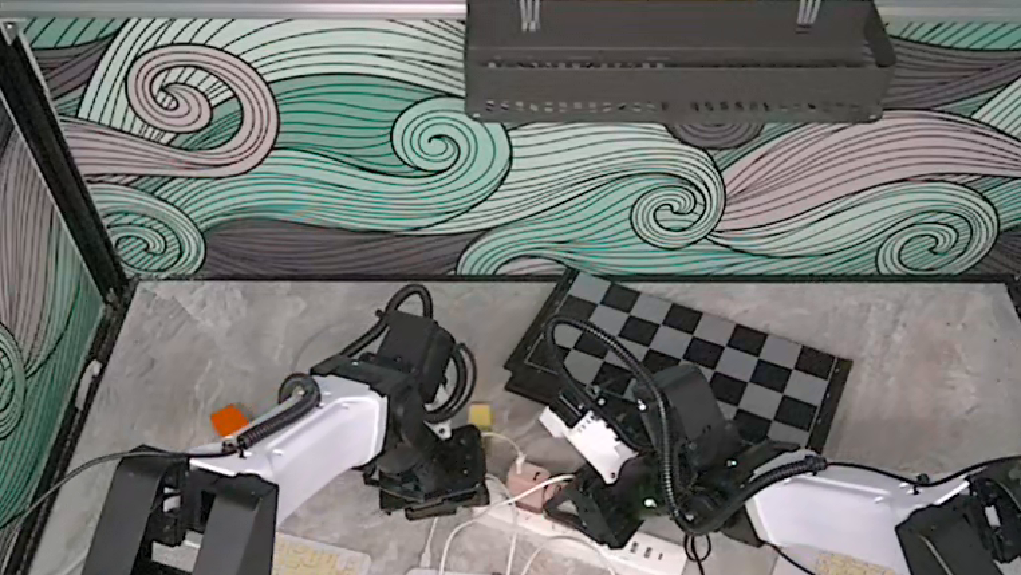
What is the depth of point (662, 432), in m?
0.793
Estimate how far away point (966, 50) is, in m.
1.036
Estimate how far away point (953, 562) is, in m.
0.535
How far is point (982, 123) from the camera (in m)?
1.114
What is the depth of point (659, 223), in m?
1.228
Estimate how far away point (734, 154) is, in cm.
115.5
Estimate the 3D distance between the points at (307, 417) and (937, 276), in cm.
94.2
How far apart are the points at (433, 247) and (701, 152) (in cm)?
35.3
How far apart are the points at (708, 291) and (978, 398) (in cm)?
34.1
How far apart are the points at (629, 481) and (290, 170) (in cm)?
58.3
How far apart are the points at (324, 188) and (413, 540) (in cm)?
45.6
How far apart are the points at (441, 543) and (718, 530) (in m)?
0.332
